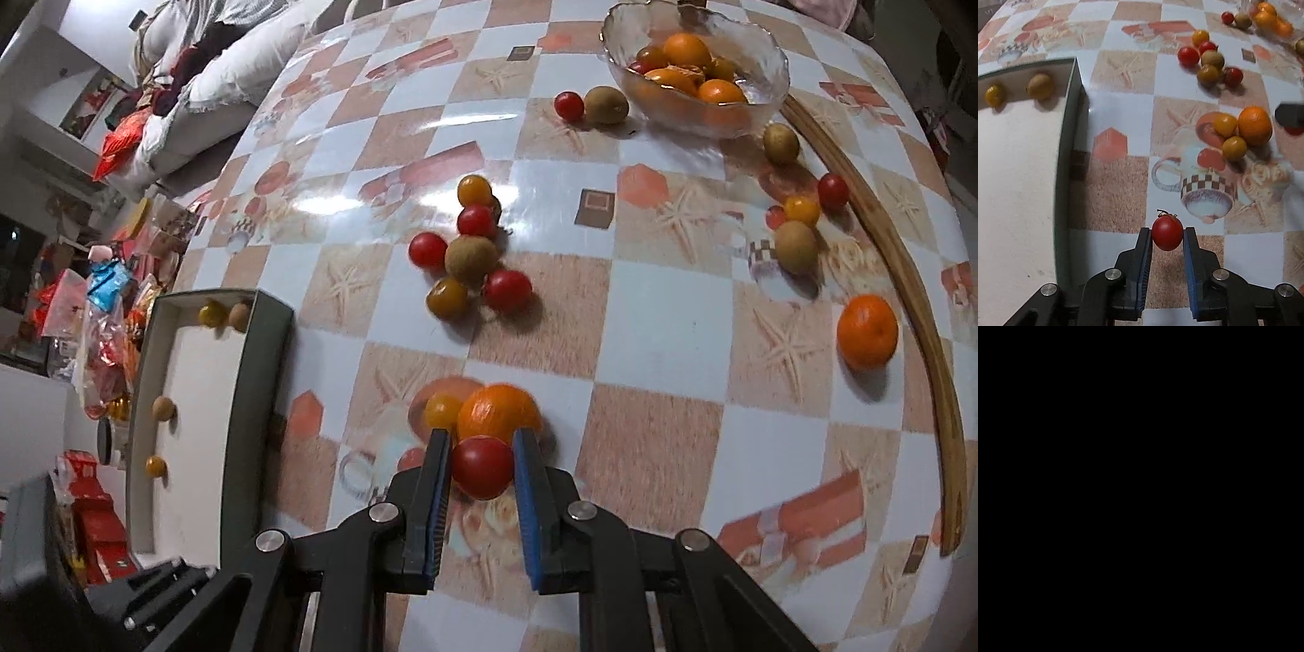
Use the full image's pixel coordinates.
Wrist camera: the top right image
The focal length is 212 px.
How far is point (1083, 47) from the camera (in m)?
0.197
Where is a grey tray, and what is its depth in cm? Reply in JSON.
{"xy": [1064, 157], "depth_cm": 14.2}
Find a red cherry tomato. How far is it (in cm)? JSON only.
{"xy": [1167, 233], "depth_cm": 11.3}
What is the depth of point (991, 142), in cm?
15.1
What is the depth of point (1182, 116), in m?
0.191
